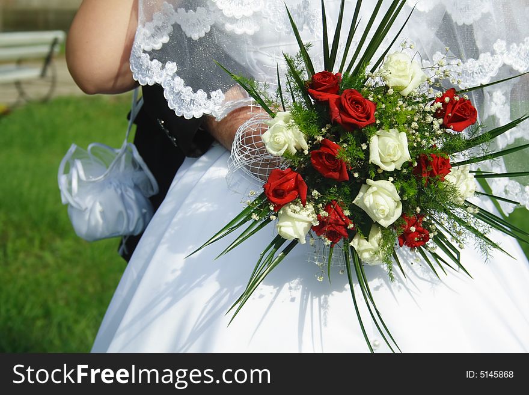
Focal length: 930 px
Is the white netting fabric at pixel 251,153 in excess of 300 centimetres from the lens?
no
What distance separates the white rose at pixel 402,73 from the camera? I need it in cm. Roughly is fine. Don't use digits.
one hundred nine centimetres
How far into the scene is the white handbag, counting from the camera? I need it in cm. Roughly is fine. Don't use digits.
one hundred fifty-three centimetres
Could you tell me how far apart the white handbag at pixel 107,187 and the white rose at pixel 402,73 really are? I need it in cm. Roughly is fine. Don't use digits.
sixty-two centimetres
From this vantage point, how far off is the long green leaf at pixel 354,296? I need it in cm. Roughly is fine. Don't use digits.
one hundred twelve centimetres
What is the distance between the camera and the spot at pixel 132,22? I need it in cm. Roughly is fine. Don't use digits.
one hundred twenty-five centimetres
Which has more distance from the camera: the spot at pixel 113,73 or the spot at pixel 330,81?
the spot at pixel 113,73
